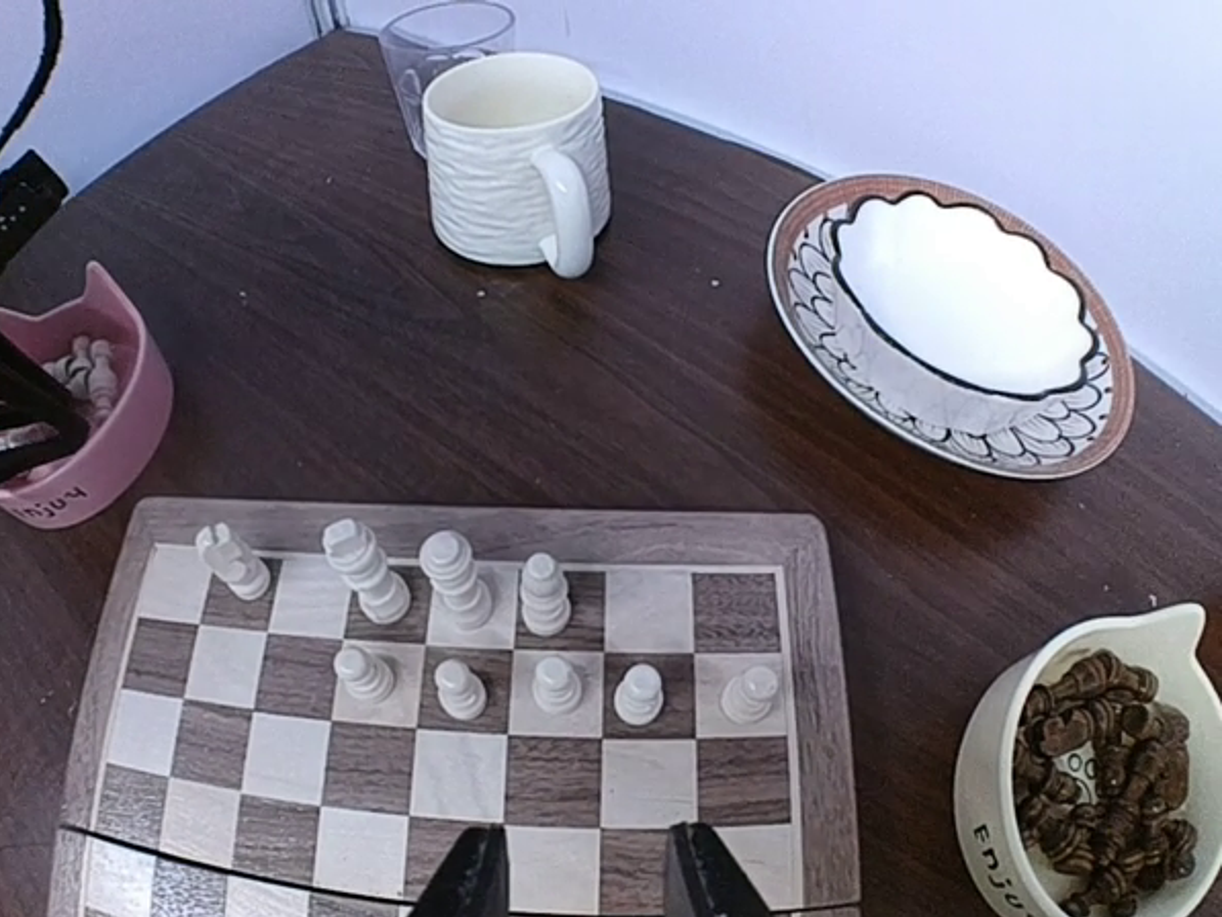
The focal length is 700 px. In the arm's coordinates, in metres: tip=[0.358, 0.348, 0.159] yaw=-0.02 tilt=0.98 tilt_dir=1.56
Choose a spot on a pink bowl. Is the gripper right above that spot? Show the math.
Pink bowl: pixel (91, 479)
Where the gripper would land: (597, 870)
Error right in the picture: about -0.232 m
Error up in the picture: about 0.148 m
Picture right, in the arm's axes = (cos(yaw), sin(yaw)) = (cos(-0.02), sin(-0.02)) = (1.000, -0.020)
Picture up, in the arm's axes = (-sin(yaw), cos(yaw)) = (0.020, 1.000)
Move = error right * picture right + error up * picture up = -0.232 * (1.000, -0.020) + 0.148 * (0.020, 1.000) = (-0.229, 0.153) m
New position = tip + move = (0.358, 0.348) + (-0.229, 0.153) = (0.129, 0.501) m
Length of the move = sqrt((-0.229)^2 + 0.153^2) = 0.275 m
Lined up (within 0.02 m)? 0.275 >= 0.02, so no
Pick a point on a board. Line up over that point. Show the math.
Board: pixel (224, 756)
Where the gripper would land: (597, 870)
Error right in the picture: about -0.130 m
Error up in the picture: about 0.031 m
Picture right, in the arm's axes = (cos(yaw), sin(yaw)) = (cos(-0.02), sin(-0.02)) = (1.000, -0.020)
Picture up, in the arm's axes = (-sin(yaw), cos(yaw)) = (0.020, 1.000)
Move = error right * picture right + error up * picture up = -0.130 * (1.000, -0.020) + 0.031 * (0.020, 1.000) = (-0.129, 0.034) m
New position = tip + move = (0.358, 0.348) + (-0.129, 0.034) = (0.229, 0.382) m
Length of the move = sqrt((-0.129)^2 + 0.034^2) = 0.133 m
Lined up already (within 0.02 m)? 0.133 >= 0.02, so no
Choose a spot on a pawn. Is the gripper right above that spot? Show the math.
Pawn: pixel (459, 686)
Where the gripper would land: (597, 870)
Error right in the picture: about -0.042 m
Error up in the picture: about 0.057 m
Picture right, in the arm's axes = (cos(yaw), sin(yaw)) = (cos(-0.02), sin(-0.02)) = (1.000, -0.020)
Picture up, in the arm's axes = (-sin(yaw), cos(yaw)) = (0.020, 1.000)
Move = error right * picture right + error up * picture up = -0.042 * (1.000, -0.020) + 0.057 * (0.020, 1.000) = (-0.041, 0.058) m
New position = tip + move = (0.358, 0.348) + (-0.041, 0.058) = (0.317, 0.406) m
Length of the move = sqrt((-0.041)^2 + 0.058^2) = 0.071 m
Lined up (within 0.02 m)? 0.071 >= 0.02, so no
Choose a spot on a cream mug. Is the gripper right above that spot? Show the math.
Cream mug: pixel (488, 148)
Where the gripper would land: (597, 870)
Error right in the picture: about -0.042 m
Error up in the picture: about 0.289 m
Picture right, in the arm's axes = (cos(yaw), sin(yaw)) = (cos(-0.02), sin(-0.02)) = (1.000, -0.020)
Picture up, in the arm's axes = (-sin(yaw), cos(yaw)) = (0.020, 1.000)
Move = error right * picture right + error up * picture up = -0.042 * (1.000, -0.020) + 0.289 * (0.020, 1.000) = (-0.036, 0.290) m
New position = tip + move = (0.358, 0.348) + (-0.036, 0.290) = (0.322, 0.638) m
Length of the move = sqrt((-0.036)^2 + 0.290^2) = 0.292 m
Lined up (within 0.02 m)? 0.292 >= 0.02, so no
